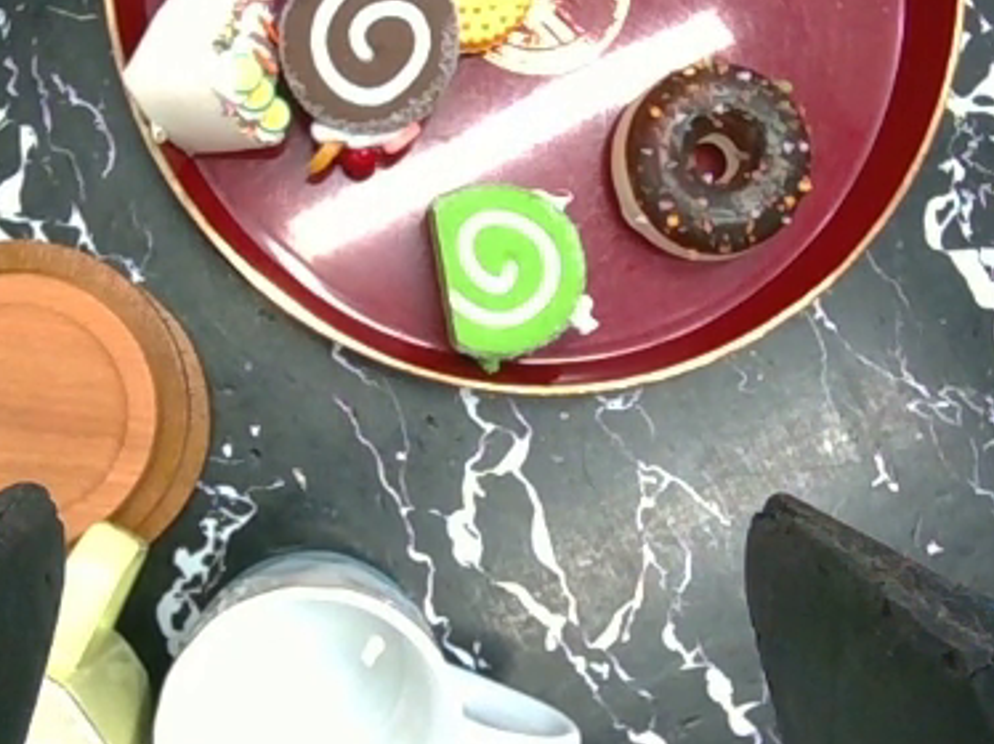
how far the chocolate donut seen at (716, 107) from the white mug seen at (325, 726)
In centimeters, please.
23.9 centimeters
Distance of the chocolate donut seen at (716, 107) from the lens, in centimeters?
39.0 centimeters
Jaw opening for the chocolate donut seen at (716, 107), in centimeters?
6.7 centimeters
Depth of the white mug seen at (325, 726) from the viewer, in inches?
13.4 inches
